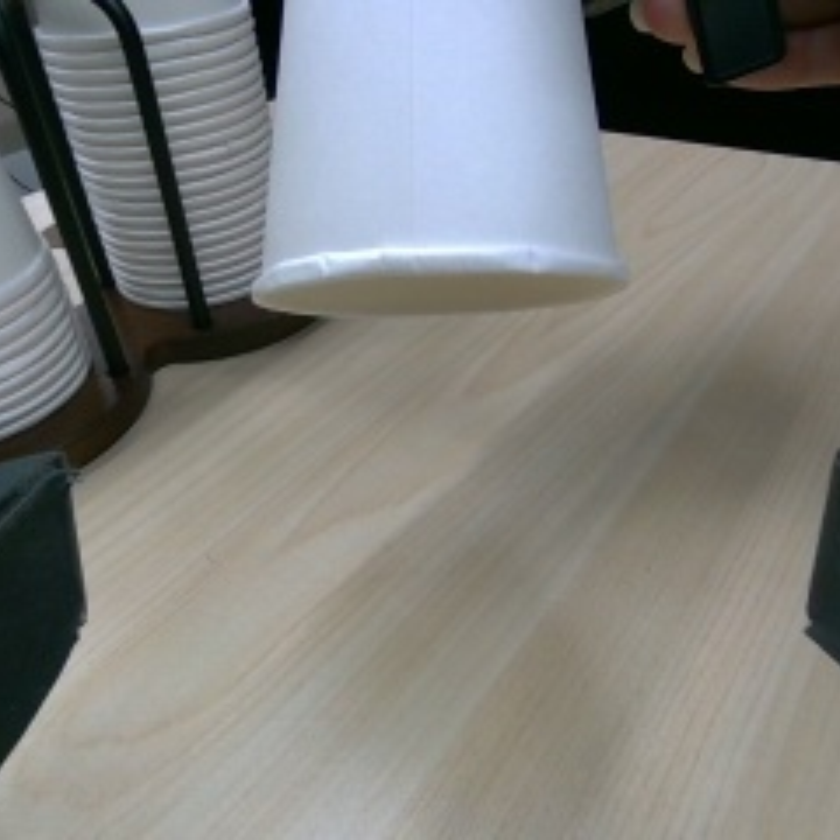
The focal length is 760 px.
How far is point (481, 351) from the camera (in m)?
0.278
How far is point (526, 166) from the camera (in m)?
0.132
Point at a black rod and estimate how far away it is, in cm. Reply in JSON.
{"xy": [159, 169], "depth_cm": 24.7}
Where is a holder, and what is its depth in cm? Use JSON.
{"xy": [145, 341], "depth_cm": 28.1}
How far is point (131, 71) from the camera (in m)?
0.228
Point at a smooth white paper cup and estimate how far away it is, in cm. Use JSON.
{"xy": [439, 211], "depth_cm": 12.9}
